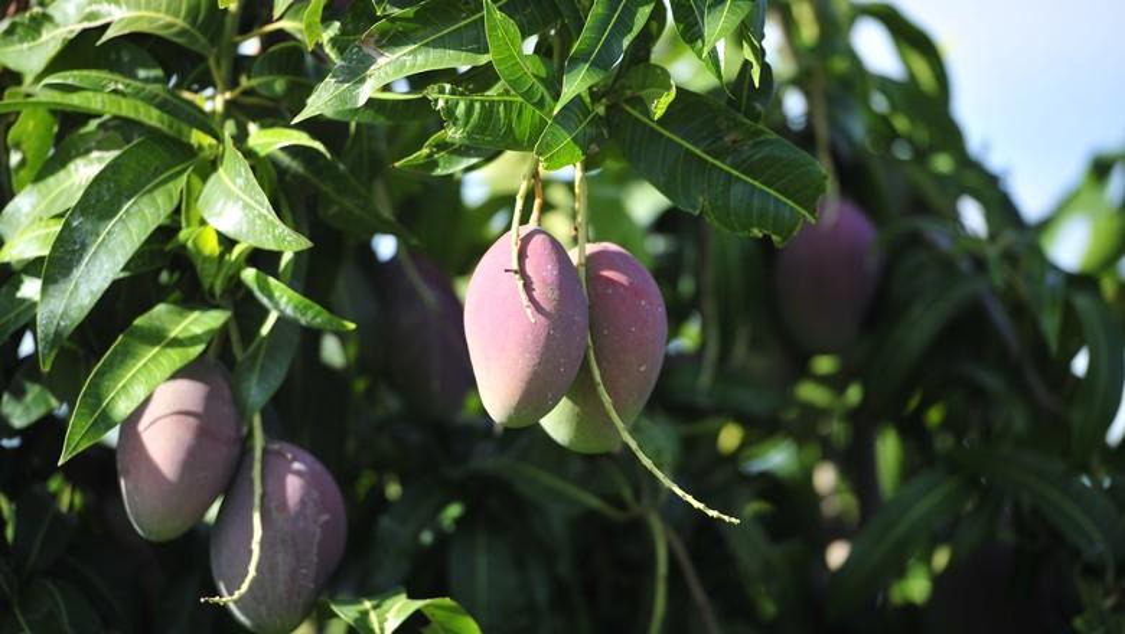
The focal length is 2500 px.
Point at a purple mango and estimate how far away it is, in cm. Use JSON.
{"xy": [519, 342], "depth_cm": 133.2}
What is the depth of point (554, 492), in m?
1.834
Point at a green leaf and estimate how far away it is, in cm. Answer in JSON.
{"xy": [106, 232], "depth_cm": 144.4}
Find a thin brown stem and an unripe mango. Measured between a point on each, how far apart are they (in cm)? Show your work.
Thin brown stem: at (597, 372), depth ≈ 135.8 cm
Unripe mango: at (613, 350), depth ≈ 137.1 cm
Offset in the image plane ≈ 1.5 cm
Depth offset = 137.1 - 135.8 = 1.3 cm
Distance = sqrt(offset in the image plane^2 + depth offset^2) = sqrt(1.5^2 + 1.3^2) = 2.0 cm
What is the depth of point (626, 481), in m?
1.909
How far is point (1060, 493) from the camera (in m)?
1.918
